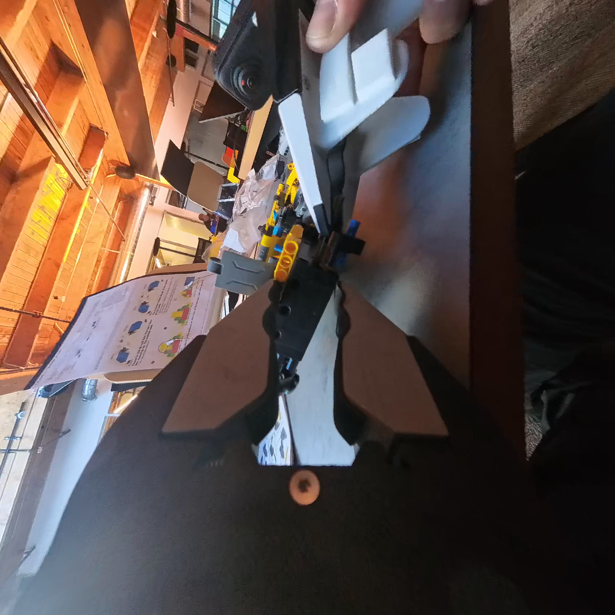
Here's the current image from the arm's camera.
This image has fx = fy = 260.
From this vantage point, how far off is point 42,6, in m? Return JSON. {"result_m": 3.292}
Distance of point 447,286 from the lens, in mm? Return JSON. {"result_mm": 111}
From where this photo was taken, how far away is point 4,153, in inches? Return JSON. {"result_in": 130.2}
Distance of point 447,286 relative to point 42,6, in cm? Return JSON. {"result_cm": 605.1}
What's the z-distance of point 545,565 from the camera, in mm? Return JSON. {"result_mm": 44}
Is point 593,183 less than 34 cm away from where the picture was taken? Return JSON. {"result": true}
